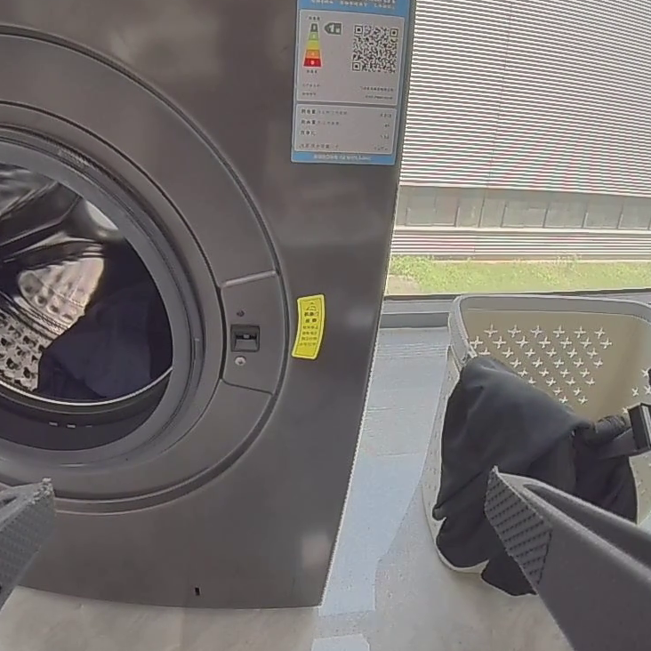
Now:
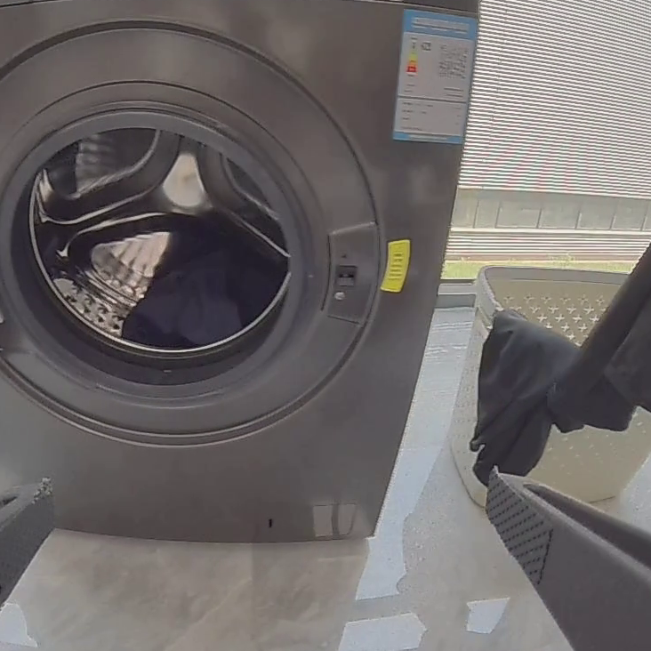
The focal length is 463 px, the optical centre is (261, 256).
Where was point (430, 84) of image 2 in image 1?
[342, 83]
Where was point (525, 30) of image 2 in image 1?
[530, 29]
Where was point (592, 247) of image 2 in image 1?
[599, 248]
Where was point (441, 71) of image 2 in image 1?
[358, 63]
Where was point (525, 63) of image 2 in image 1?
[529, 61]
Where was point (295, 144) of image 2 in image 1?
[163, 172]
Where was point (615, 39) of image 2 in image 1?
[620, 31]
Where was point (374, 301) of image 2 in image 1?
[286, 368]
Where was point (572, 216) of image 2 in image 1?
[573, 226]
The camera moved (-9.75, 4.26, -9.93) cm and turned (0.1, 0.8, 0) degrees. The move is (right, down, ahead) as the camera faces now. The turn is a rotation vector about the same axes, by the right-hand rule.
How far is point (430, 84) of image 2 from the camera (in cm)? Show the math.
Same point in image 1: (342, 83)
Lens distortion: too large to triangulate
Estimated depth ≈ 36.2 cm
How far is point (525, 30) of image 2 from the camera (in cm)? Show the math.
Same point in image 1: (530, 29)
Lens distortion: too large to triangulate
Estimated depth ≈ 104.4 cm
